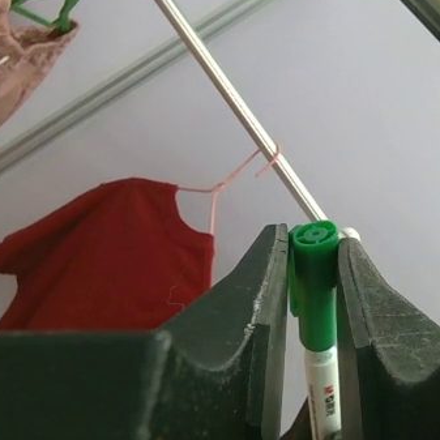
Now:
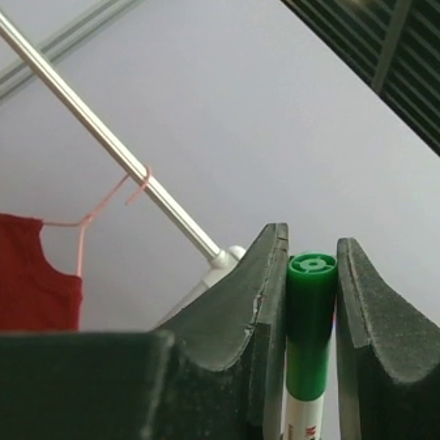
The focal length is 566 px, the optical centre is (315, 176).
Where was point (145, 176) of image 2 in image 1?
[275, 153]
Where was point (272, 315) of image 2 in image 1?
on the gripper
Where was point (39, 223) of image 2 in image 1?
[175, 188]
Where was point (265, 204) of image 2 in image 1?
[375, 196]
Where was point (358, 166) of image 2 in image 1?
out of view
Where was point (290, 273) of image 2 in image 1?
on the gripper
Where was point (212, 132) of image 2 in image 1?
[330, 124]
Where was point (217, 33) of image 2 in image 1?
[342, 31]
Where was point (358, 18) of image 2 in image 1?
out of view
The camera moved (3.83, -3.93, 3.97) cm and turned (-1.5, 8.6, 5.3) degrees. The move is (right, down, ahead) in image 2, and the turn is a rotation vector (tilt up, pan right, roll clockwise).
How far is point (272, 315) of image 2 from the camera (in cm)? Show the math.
In image 1: it moves with the camera, so can't triangulate
Depth ~ 9.1 cm
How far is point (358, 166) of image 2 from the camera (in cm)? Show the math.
In image 1: out of view, so can't triangulate
Depth ~ 92.3 cm
